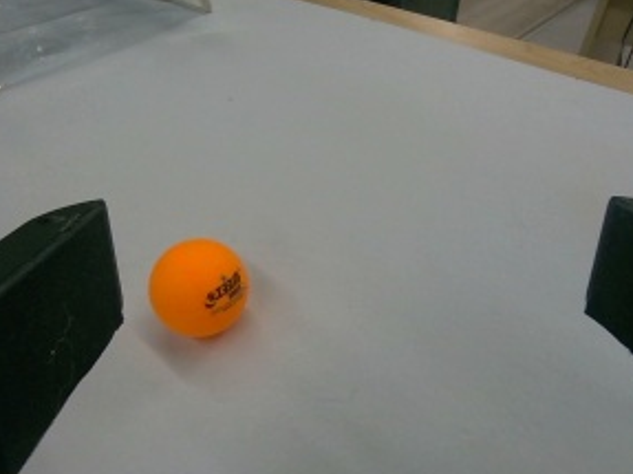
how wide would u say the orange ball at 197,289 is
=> 40 mm
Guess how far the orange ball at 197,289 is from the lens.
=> 182 mm
